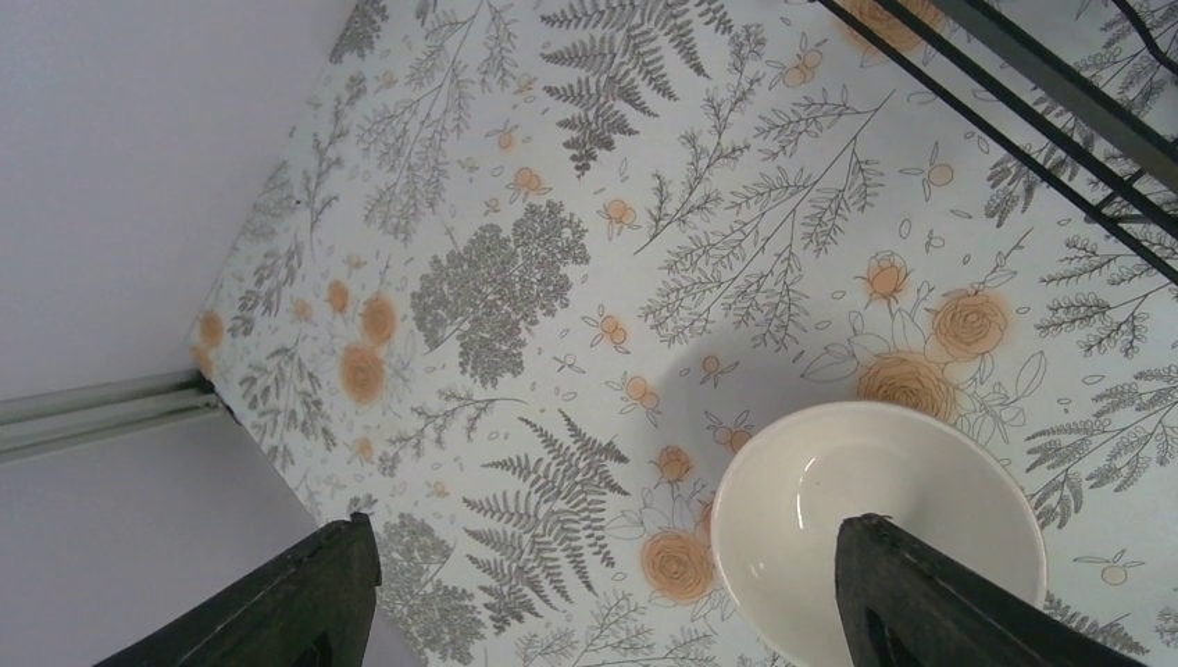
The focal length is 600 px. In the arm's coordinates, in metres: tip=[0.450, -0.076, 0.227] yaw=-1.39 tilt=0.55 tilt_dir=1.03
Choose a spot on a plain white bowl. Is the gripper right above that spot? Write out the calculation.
Plain white bowl: at (848, 459)
Where the gripper would land: (788, 366)
Gap right in the image ≈ 0.027 m
Gap up in the image ≈ -0.041 m
Image right, in the arm's axes = (cos(yaw), sin(yaw)) = (cos(-1.39), sin(-1.39)) = (0.180, -0.984)
Image up, in the arm's axes = (-sin(yaw), cos(yaw)) = (0.984, 0.180)
Move = gap right × image right + gap up × image up = 0.027 × (0.180, -0.984) + (-0.041) × (0.984, 0.180) = (-0.035, -0.034) m
New position = tip + move = (0.450, -0.076) + (-0.035, -0.034) = (0.415, -0.110) m
Distance to move = √((-0.035)² + (-0.034)²) = 0.049 m
Lined up (within 0.02 m)? 0.049 ≥ 0.02, so no
